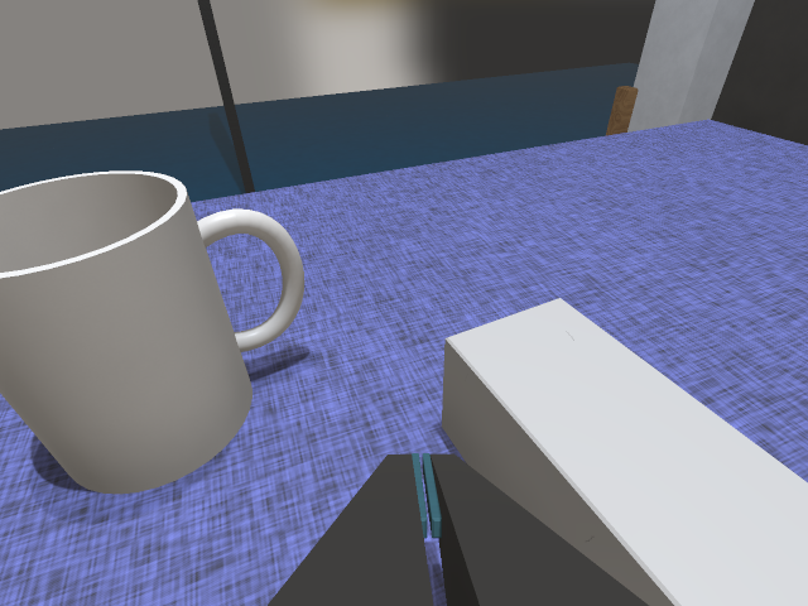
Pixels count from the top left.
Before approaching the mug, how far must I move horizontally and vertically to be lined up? left 3.5 in, up 1.4 in
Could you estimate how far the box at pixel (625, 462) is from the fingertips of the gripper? around 2.2 in
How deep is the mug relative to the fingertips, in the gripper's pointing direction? around 0.6 in
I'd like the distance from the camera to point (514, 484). around 5.6 in
